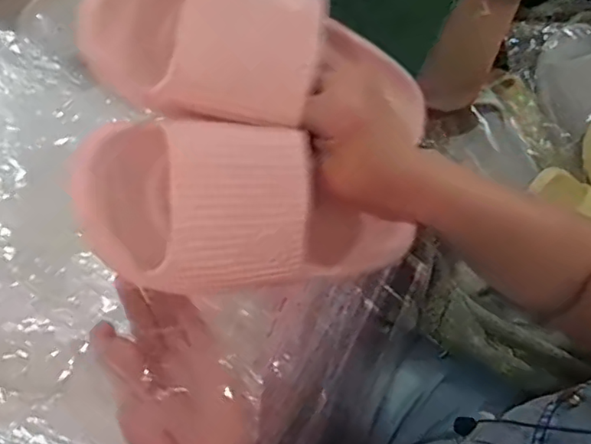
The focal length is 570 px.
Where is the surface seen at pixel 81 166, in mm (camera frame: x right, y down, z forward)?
(-122, -32, 322)

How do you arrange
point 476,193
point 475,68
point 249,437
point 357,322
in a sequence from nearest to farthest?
point 249,437
point 476,193
point 357,322
point 475,68

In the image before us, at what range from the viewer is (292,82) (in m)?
0.34

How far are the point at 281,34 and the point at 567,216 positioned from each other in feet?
0.86

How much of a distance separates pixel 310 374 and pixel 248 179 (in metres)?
0.24

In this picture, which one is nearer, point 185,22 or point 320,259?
point 185,22

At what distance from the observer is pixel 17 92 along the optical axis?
1.760 feet

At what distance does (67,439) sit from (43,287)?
0.13 meters

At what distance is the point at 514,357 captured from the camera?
0.59 meters

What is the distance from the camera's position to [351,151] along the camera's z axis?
0.36m

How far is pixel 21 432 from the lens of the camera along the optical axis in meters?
0.43

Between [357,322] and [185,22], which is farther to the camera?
[357,322]

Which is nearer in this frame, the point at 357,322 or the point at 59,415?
the point at 59,415

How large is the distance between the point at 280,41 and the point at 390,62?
118 mm

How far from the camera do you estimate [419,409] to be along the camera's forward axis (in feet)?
1.96

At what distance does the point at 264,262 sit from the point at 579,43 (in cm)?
55.7

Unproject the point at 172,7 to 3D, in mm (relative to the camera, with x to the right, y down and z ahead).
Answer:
(-74, -129, 341)

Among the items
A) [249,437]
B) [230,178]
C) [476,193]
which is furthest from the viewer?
[476,193]

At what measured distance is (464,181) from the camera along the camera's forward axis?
412 millimetres

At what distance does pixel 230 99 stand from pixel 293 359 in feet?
0.80

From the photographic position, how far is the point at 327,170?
0.36 m

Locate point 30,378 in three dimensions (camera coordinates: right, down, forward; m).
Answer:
(-0.210, 0.124, 0.447)

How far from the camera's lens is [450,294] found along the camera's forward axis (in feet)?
1.97
